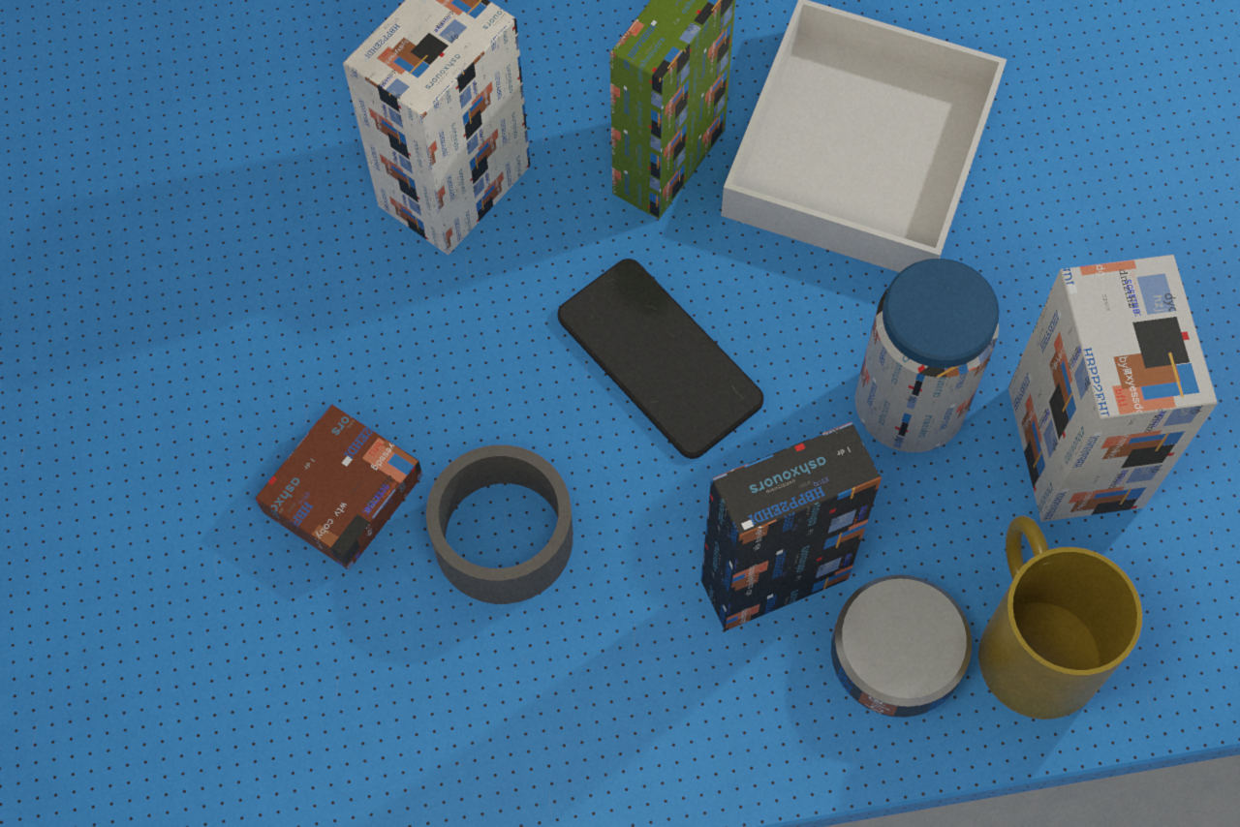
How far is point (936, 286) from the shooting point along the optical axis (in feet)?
3.723

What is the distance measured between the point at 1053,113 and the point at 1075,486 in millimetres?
320

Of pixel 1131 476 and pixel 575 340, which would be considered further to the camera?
pixel 575 340

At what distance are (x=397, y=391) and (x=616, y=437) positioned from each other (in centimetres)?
15.2

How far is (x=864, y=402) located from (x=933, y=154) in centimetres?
21.9

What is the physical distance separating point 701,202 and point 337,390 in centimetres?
28.9

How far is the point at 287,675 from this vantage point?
1.189 m

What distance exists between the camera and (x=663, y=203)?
1.307 meters

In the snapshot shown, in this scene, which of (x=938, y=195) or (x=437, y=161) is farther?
(x=938, y=195)

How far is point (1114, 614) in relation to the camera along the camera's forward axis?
3.743 ft

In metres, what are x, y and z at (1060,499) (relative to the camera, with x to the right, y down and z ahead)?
(0.280, 0.055, 1.190)

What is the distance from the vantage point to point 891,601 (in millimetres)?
1169

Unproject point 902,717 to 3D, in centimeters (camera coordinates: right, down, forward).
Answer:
(17.7, 19.0, 117.0)

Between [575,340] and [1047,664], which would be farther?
[575,340]

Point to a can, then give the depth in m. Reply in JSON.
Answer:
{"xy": [901, 646], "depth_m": 1.158}

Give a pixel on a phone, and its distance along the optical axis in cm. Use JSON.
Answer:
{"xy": [661, 358], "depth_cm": 126.8}

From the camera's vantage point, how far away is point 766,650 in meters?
1.194

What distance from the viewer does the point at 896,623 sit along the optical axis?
3.819 feet

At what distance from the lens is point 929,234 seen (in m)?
1.311
